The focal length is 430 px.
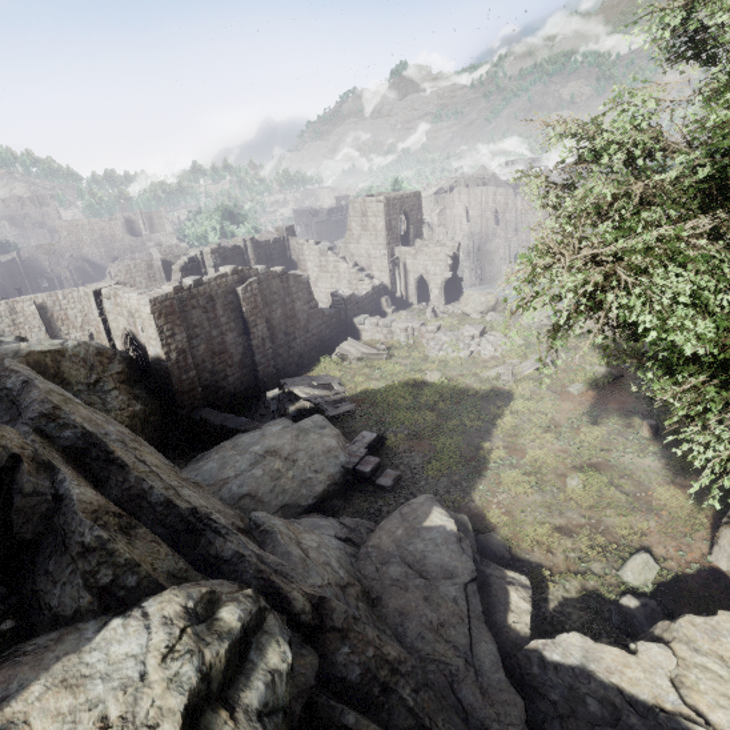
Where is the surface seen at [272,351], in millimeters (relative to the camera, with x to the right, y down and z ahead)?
(-5622, -915, 25981)

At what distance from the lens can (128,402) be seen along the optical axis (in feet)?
56.2

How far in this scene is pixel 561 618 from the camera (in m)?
10.4

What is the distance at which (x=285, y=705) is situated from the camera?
15.5 ft

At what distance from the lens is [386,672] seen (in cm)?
655

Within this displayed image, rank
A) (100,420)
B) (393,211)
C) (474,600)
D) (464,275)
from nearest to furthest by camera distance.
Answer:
(474,600)
(100,420)
(393,211)
(464,275)

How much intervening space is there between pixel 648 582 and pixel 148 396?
1949cm

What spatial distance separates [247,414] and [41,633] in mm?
17516

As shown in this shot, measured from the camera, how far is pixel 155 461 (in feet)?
35.7

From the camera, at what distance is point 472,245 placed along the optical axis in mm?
69312

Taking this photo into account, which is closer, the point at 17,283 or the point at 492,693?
the point at 492,693

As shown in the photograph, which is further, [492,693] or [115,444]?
[115,444]

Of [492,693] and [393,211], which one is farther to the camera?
[393,211]

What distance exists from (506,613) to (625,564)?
3.92 meters

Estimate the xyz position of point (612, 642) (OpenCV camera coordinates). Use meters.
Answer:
(5.53, 6.18, 9.76)

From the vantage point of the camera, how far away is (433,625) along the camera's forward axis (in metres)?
8.92

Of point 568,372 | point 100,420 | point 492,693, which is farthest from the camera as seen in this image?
point 568,372

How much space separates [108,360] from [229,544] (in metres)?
13.4

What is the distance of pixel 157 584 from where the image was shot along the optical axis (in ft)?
19.6

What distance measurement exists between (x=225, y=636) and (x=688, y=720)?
23.9ft

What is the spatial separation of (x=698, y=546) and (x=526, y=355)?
13.4 m

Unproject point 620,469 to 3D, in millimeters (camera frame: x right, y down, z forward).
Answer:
(8794, 3565, 14757)

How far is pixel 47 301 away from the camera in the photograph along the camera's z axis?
34754 millimetres
